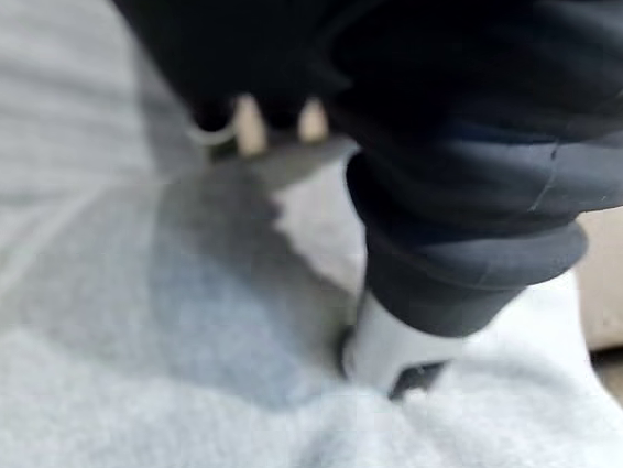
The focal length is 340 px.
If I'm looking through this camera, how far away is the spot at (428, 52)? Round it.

About 7 centimeters

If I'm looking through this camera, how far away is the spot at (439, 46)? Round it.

About 7 centimeters

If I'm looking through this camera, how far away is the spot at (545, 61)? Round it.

About 7 centimeters

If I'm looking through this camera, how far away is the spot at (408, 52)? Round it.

About 7 centimeters

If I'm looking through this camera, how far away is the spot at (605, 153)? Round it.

About 7 centimeters

